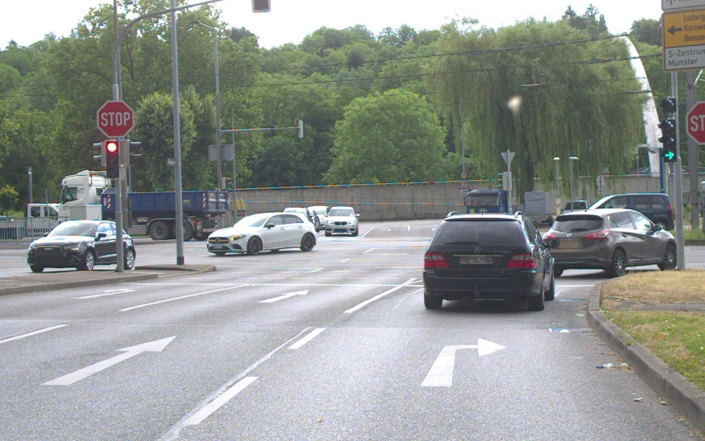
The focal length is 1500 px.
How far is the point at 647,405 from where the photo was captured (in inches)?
442

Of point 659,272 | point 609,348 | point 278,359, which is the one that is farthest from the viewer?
point 659,272

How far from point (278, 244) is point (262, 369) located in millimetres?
37849

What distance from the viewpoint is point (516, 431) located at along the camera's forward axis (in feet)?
32.9

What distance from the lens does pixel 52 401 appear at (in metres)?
11.5

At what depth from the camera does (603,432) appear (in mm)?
9873

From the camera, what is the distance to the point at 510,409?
36.5 feet

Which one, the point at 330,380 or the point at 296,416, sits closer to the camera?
the point at 296,416

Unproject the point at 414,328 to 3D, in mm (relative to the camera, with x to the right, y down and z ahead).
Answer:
(782, 1349, 18925)

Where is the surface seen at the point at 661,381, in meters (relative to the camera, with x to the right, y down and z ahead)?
(2.50, 1.29, 12.10)

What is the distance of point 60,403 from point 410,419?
2.73 meters

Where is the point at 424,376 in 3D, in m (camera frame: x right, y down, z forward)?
(0.64, 1.37, 13.28)

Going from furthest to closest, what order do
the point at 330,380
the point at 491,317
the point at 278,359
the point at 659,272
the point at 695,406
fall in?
the point at 659,272 → the point at 491,317 → the point at 278,359 → the point at 330,380 → the point at 695,406

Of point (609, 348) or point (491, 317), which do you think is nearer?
point (609, 348)

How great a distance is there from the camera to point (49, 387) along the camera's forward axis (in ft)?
40.4

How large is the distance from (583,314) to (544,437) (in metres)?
12.4

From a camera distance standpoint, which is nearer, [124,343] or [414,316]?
[124,343]

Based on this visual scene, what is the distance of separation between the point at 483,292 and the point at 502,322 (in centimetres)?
144

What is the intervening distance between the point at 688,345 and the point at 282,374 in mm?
3896

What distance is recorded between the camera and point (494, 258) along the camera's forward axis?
21.5 m

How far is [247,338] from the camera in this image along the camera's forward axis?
56.4ft

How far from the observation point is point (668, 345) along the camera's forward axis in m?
14.5

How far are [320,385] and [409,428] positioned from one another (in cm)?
272
